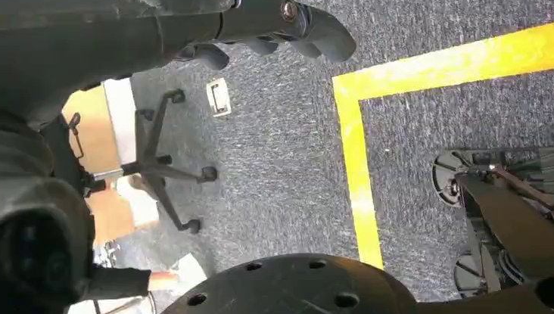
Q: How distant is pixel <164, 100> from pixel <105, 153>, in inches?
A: 21.5 inches
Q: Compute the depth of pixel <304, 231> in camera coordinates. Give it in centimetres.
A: 92.1 centimetres
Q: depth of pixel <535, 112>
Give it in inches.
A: 18.8 inches
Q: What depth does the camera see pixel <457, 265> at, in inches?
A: 24.3 inches
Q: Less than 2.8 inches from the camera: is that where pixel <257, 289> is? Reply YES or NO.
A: NO
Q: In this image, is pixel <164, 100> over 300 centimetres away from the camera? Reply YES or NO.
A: NO
